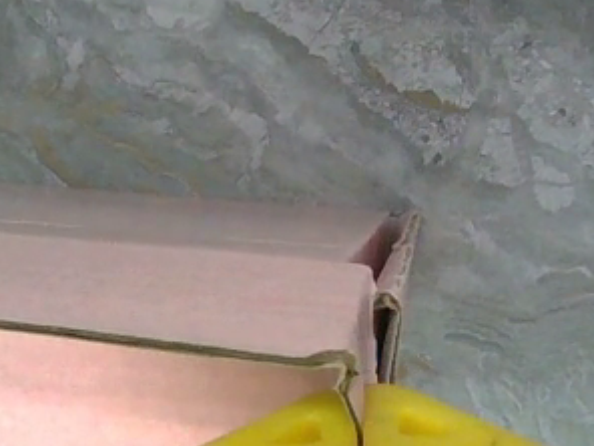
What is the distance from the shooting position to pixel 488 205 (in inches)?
9.00

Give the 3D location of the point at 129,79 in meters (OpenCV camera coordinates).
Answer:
(-0.052, -0.045, 0.246)

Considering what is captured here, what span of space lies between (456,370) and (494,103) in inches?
3.12

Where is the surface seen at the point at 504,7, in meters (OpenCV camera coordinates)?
(0.062, -0.064, 0.225)

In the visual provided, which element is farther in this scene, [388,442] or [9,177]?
[9,177]

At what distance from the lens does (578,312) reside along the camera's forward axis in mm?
226

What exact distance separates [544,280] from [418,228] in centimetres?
4.0

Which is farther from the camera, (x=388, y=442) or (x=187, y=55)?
(x=187, y=55)

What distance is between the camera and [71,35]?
0.248 m

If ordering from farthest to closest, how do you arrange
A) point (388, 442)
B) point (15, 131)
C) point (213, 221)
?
point (15, 131) → point (213, 221) → point (388, 442)

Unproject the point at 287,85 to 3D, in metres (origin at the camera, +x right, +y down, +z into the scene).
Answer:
(-0.003, -0.042, 0.237)

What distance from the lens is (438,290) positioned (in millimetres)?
232

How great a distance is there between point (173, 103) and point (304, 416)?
0.172 m

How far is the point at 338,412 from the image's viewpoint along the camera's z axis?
86 mm

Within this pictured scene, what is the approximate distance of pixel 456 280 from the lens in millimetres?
231

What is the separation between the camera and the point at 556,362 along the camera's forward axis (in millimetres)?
228

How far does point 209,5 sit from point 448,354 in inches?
5.04

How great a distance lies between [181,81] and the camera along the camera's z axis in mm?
243

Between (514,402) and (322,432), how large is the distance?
162mm

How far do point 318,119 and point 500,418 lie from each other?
0.337 ft

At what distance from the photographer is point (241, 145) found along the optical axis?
9.46 inches

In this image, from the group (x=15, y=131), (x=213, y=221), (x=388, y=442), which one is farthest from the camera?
(x=15, y=131)

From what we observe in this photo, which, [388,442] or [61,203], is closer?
[388,442]
